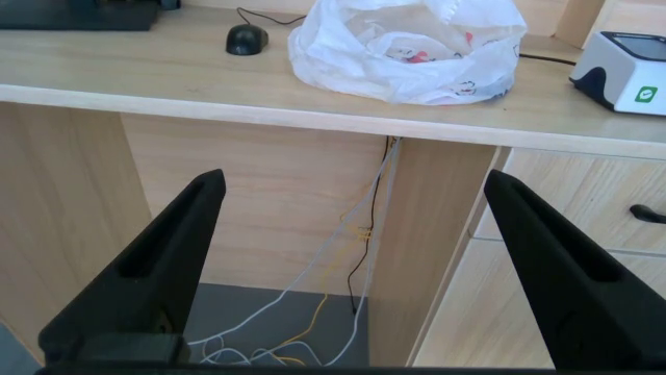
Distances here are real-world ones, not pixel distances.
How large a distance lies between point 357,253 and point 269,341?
0.421m

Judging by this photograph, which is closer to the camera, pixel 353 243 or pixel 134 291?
pixel 134 291

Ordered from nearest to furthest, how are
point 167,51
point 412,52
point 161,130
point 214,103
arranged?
point 214,103
point 167,51
point 412,52
point 161,130

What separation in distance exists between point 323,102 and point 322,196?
65.9 centimetres

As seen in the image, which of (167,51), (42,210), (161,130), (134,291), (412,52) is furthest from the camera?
(161,130)

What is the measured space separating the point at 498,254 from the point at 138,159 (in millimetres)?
962

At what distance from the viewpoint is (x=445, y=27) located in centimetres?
50.9

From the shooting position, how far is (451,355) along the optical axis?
0.620 metres

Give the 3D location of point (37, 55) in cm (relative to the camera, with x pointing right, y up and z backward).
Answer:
(-37.3, 17.6, -43.1)

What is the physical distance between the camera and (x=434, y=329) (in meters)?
0.573

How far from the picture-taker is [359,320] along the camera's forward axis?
120.9cm

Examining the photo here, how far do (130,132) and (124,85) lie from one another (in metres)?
0.655

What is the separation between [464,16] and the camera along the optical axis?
0.484 meters

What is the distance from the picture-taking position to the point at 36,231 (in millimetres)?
703

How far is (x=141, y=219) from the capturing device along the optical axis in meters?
1.052

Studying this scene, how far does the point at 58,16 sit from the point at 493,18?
0.677 metres

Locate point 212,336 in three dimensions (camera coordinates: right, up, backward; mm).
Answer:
(-402, -483, -1154)

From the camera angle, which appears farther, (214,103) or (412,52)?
(412,52)

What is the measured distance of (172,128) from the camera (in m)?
0.918

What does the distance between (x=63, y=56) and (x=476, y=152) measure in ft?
1.776

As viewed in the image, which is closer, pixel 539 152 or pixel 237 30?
pixel 539 152

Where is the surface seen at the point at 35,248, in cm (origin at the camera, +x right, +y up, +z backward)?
(-61.5, -11.3, -70.7)

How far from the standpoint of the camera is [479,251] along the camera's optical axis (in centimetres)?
46.2
